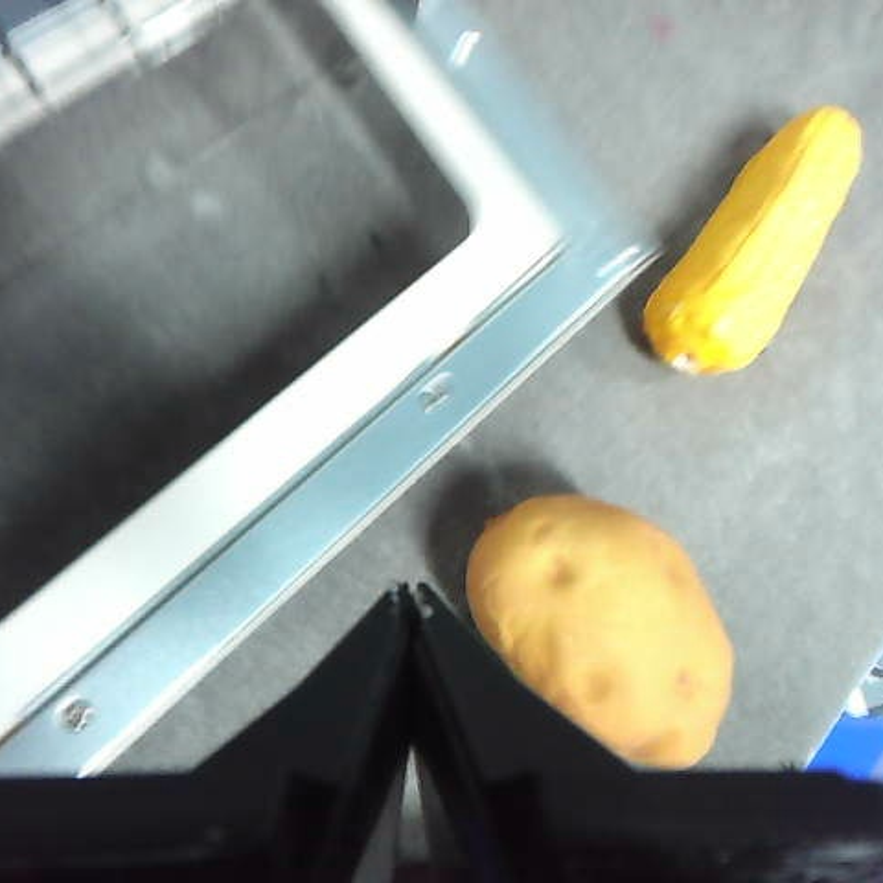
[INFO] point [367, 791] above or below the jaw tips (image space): Below
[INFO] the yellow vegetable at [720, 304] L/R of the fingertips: Right
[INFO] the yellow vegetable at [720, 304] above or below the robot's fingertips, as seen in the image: Above
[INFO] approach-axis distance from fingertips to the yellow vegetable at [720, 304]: 0.18m
